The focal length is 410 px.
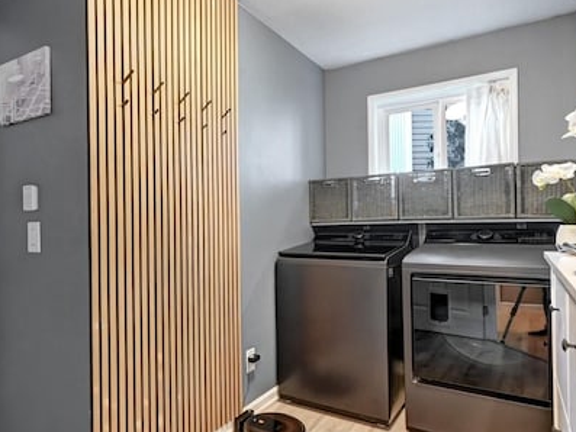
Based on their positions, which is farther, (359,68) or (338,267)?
(359,68)

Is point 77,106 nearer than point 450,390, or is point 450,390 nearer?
point 77,106

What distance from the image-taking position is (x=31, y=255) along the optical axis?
178 cm

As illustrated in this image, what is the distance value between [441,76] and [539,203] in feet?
4.09

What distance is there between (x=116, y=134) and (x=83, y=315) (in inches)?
30.5

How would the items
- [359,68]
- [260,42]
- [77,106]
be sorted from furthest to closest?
[359,68]
[260,42]
[77,106]

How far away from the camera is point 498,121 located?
10.4ft

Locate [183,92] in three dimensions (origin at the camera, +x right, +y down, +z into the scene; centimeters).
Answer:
(-55, -64, 211)

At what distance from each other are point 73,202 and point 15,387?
1004mm

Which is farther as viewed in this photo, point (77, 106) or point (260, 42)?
point (260, 42)

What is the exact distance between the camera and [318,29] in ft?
9.79

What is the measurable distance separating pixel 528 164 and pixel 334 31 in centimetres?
157

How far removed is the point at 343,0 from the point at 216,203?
1.48 meters

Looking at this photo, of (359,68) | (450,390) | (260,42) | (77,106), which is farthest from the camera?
(359,68)

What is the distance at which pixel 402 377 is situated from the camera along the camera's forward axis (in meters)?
2.77

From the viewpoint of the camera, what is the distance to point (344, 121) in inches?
145

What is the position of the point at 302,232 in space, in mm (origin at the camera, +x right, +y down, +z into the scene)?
(98, 139, 3294)

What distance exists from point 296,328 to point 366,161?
1.57 metres

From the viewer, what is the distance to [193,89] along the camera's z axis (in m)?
2.18

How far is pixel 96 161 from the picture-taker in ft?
5.27

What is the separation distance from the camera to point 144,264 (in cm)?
182

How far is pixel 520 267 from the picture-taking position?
7.35 feet

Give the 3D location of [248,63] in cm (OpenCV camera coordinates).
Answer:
(-27, -100, 272)
